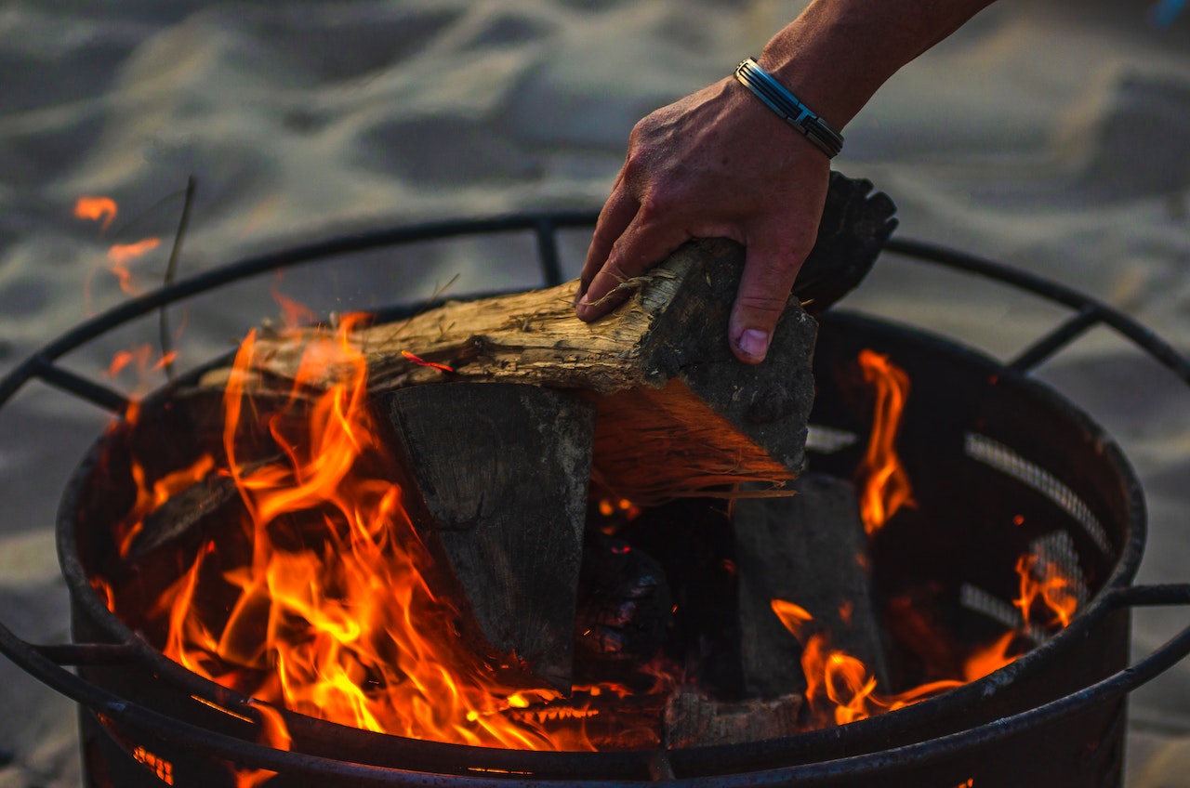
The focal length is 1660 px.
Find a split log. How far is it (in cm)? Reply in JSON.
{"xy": [637, 361], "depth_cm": 78.6}
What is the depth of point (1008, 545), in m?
1.07
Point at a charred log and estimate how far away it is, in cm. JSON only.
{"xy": [505, 505], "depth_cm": 82.0}
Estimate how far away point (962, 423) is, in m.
1.07
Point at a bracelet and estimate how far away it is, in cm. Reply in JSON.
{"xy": [789, 107], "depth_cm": 79.6}
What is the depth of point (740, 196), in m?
0.80
